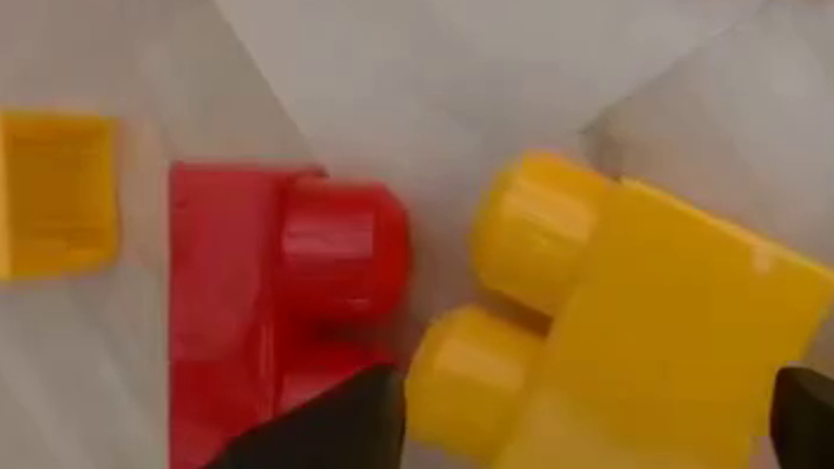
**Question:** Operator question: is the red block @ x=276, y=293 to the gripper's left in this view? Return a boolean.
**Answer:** True

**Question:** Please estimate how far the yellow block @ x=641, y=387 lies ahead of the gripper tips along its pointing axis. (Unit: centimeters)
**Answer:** 1.3 centimeters along the approach axis.

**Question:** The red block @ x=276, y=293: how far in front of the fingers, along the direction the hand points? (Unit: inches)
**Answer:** 1.1 inches more.

